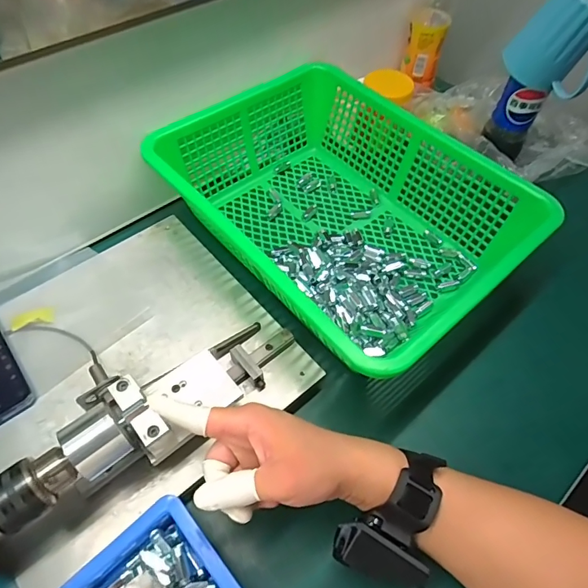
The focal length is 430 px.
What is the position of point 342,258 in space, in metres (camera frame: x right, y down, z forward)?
(0.059, -0.043, 0.530)

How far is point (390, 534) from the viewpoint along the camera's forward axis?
0.32 m

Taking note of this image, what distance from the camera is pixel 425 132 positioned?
54.1cm

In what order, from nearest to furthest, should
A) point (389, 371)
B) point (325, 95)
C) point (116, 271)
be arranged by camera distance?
point (389, 371), point (116, 271), point (325, 95)

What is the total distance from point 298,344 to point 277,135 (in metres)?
0.34

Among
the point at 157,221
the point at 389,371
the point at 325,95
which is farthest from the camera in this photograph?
the point at 325,95

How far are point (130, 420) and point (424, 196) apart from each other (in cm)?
44.9

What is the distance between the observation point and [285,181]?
639 millimetres

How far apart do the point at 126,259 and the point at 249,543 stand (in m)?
0.34

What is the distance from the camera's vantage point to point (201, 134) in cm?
54.7

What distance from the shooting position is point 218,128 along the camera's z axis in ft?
1.84

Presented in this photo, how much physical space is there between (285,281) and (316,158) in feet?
1.10

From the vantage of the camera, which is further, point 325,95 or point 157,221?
point 325,95

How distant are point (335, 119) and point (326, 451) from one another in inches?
19.36

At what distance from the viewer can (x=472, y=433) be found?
511 millimetres

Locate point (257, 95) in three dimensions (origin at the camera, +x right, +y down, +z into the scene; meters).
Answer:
(-0.049, -0.262, 0.571)

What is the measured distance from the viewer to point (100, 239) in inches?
21.78

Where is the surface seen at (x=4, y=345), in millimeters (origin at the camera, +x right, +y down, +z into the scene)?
(-293, 52, 436)

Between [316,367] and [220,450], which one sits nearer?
[220,450]

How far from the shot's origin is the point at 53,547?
0.35 m

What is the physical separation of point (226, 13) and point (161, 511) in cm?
66.8

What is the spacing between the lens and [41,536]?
35.3 cm

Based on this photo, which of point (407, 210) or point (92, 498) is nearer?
point (92, 498)
